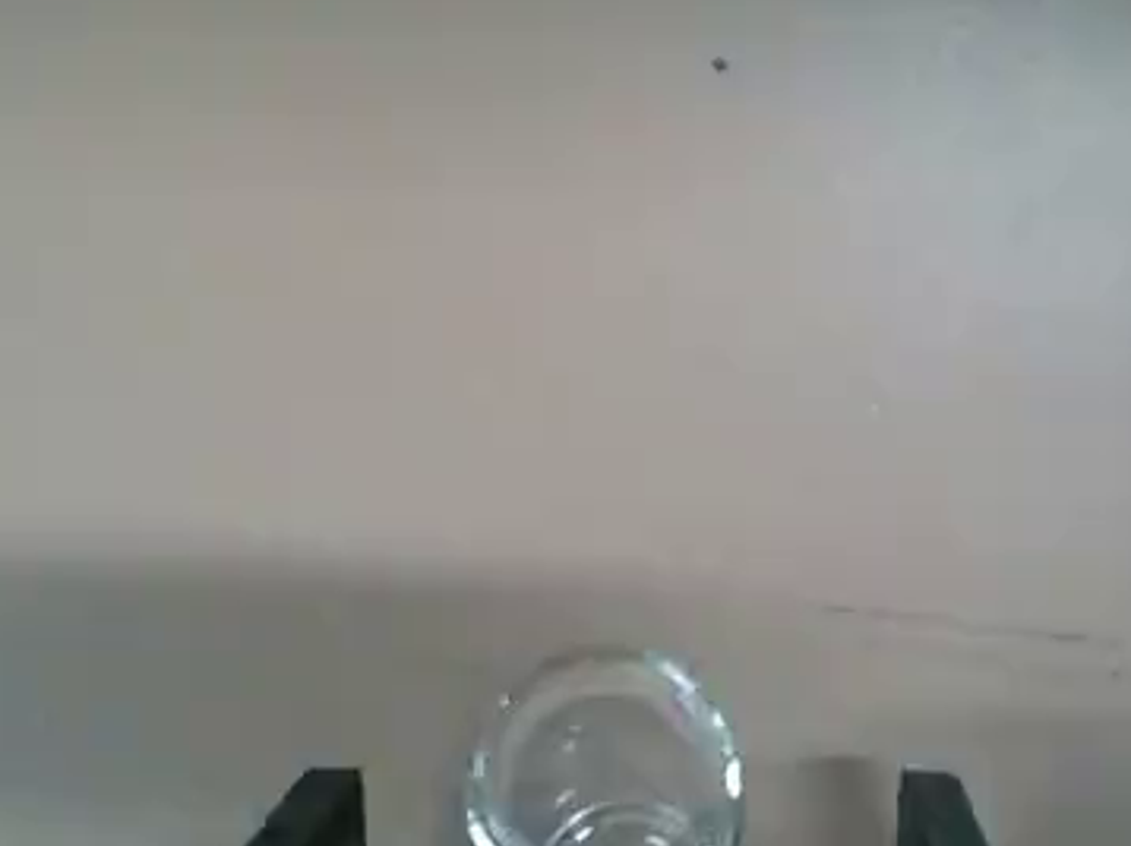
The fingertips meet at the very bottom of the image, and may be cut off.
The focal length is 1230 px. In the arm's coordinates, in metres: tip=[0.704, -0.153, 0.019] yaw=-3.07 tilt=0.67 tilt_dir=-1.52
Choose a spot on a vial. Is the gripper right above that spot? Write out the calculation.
Vial: at (608, 812)
Where the gripper would land: (635, 812)
Offset right in the image ≈ 0.000 m
Offset up in the image ≈ -0.011 m
Image right, in the arm's axes = (cos(yaw), sin(yaw)) = (cos(-3.07), sin(-3.07)) = (-0.997, -0.072)
Image up, in the arm's axes = (-sin(yaw), cos(yaw)) = (0.072, -0.997)
Move = offset right × image right + offset up × image up = 0.000 × (-0.997, -0.072) + (-0.011) × (0.072, -0.997) = (-0.001, 0.011) m
Target = tip + move = (0.704, -0.153) + (-0.001, 0.011) = (0.703, -0.142) m
Length of the move = √((-0.001)² + 0.011²) = 0.011 m
Lined up (within 0.02 m)? 0.011 < 0.02, so yes
